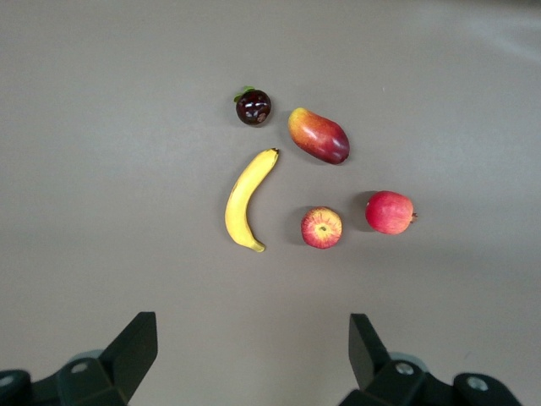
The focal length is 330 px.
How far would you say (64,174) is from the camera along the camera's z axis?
0.623 meters

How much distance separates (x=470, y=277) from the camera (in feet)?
2.048

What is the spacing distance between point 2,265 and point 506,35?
1043 millimetres

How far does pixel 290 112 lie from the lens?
23.62 inches

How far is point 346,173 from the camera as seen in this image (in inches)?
24.00

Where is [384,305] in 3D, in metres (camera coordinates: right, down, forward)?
(0.216, 0.193, 0.636)

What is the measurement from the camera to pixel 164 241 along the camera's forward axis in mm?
633

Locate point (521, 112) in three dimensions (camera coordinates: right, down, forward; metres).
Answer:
(0.451, -0.170, 0.588)

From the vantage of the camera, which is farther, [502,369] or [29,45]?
[502,369]

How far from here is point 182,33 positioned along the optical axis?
58.8 centimetres

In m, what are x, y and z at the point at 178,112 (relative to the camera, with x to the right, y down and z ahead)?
(-0.175, -0.175, 0.605)

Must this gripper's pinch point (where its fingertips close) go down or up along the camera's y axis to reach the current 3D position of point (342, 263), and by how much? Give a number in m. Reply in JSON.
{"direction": "down", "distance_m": 0.047}

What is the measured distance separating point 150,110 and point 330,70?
1.105 feet

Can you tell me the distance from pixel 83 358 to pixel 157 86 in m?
0.580

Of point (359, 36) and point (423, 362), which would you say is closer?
point (359, 36)

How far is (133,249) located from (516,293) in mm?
745

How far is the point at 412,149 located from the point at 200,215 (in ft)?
1.355

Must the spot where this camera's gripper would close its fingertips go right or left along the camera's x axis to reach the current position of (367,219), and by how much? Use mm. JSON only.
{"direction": "right", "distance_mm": 178}

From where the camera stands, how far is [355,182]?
0.611 m

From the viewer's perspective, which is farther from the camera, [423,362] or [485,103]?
[423,362]

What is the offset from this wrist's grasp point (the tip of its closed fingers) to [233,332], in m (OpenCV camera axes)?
(-0.068, 0.189, 0.488)

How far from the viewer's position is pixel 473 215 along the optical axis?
611 mm

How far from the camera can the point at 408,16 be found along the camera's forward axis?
57.6 cm

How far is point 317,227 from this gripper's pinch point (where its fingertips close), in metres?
0.404

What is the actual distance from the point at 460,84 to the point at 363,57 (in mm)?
182
